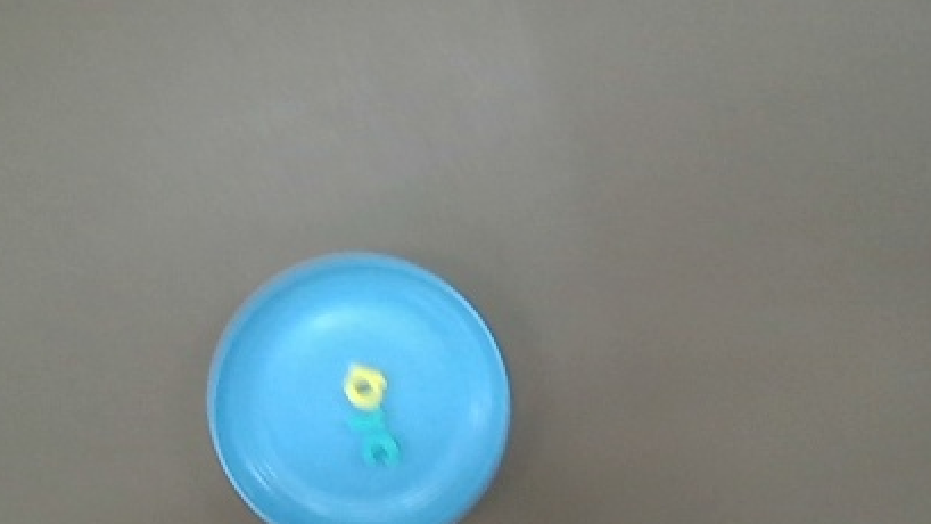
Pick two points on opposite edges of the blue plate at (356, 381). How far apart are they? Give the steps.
Actual size ≈ 19.8 cm
Opposite edges: (225, 471), (492, 337)
Apparent size = √((492 − 225)² + (471 − 337)²) = 299 px
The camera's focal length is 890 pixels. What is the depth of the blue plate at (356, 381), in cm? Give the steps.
Depth = focal length × actual size / apparent size = 890 × 19.8 / 299 = 58.9 cm
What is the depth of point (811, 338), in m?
0.617
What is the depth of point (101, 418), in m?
0.602
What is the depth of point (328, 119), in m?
0.597
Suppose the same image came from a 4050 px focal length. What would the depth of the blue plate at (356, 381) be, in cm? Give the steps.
Depth = focal length × actual size / apparent size = 4050 × 19.8 / 299 = 268.2 cm
